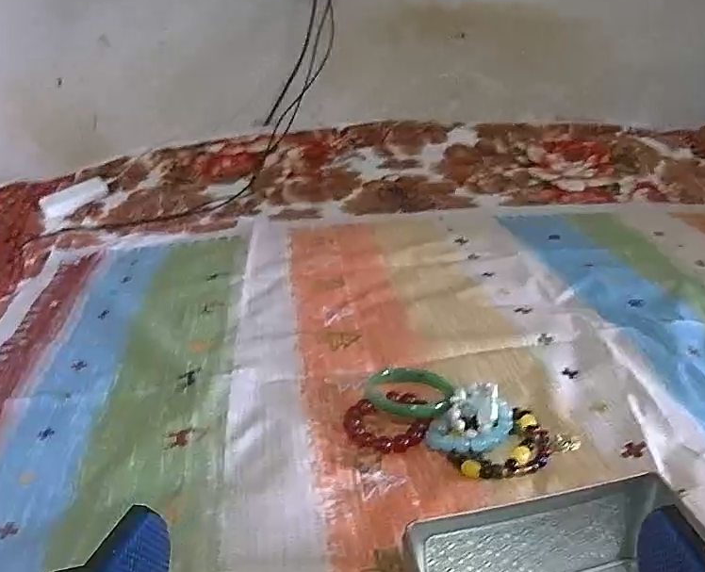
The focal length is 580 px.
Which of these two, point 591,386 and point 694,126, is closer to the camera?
point 591,386

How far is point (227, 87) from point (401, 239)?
0.597 m

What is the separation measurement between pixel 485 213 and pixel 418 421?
0.552 meters

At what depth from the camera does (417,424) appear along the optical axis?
0.435 meters

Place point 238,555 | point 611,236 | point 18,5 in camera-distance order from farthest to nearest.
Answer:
1. point 18,5
2. point 611,236
3. point 238,555

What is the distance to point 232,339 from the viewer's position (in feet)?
1.893

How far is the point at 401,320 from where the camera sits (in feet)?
1.950

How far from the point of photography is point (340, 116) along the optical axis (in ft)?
3.920

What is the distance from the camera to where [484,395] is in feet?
1.453

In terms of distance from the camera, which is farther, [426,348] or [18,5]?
[18,5]

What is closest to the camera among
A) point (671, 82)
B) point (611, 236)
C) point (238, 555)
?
point (238, 555)

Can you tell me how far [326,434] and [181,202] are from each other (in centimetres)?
70.8

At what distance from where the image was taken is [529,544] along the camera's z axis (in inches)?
10.54

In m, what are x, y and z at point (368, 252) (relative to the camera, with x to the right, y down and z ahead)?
(0.022, -0.045, 0.770)

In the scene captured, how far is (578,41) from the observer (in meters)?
1.148

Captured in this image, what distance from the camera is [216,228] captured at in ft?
2.967

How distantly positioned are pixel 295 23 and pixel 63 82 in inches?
20.50

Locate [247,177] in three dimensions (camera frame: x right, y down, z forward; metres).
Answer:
(-0.201, -0.209, 1.085)

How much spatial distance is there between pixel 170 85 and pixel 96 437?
0.914 metres

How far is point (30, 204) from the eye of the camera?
1.028 metres

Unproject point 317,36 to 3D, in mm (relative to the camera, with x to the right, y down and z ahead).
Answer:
(-80, -517, 1119)

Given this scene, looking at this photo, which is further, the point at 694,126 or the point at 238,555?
the point at 694,126

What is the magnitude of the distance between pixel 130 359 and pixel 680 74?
1.322 meters
